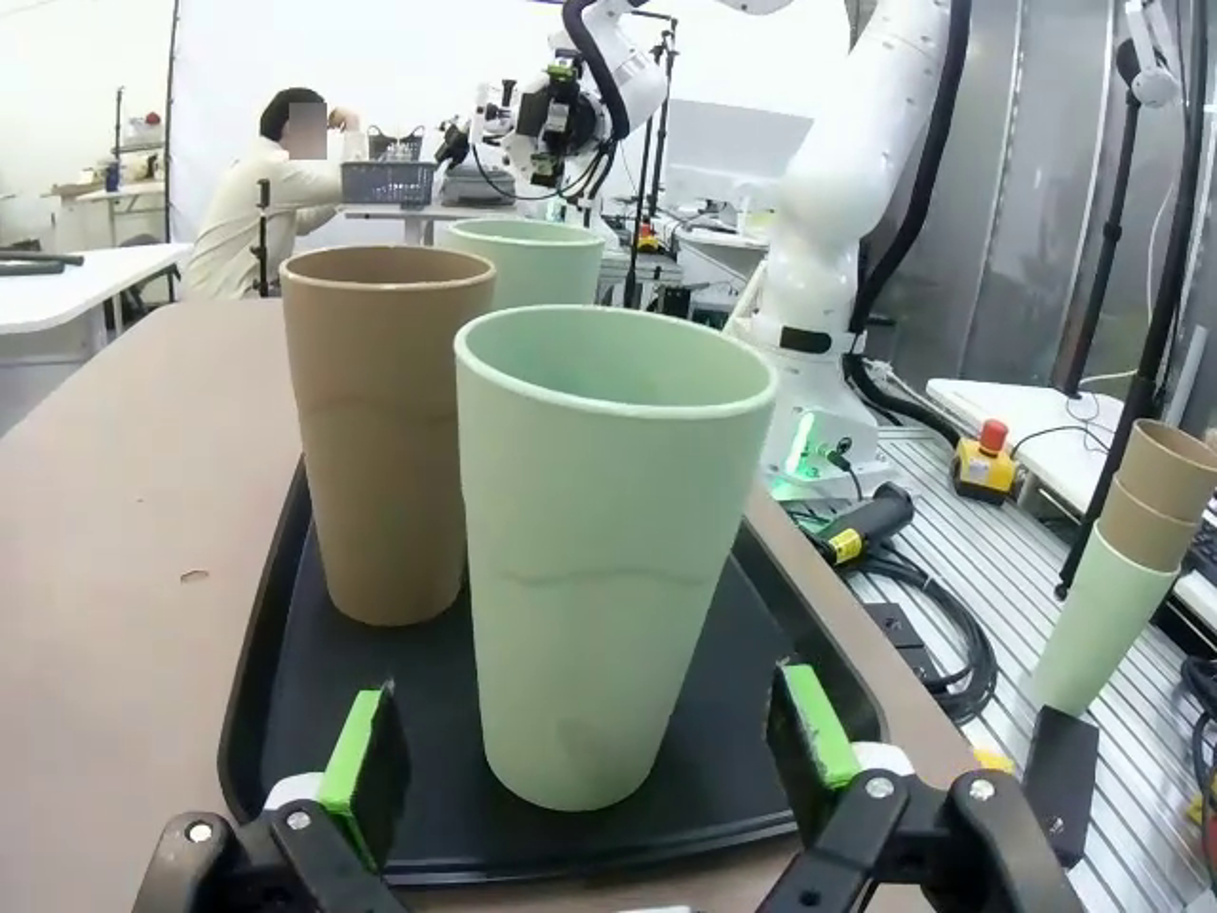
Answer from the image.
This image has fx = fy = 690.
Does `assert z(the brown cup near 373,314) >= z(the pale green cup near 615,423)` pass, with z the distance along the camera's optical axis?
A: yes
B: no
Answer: A
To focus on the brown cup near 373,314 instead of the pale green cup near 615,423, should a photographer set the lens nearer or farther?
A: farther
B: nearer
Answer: A
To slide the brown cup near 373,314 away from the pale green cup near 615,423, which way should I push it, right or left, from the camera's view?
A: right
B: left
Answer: B
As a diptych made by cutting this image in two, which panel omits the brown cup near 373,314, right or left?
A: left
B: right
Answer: B
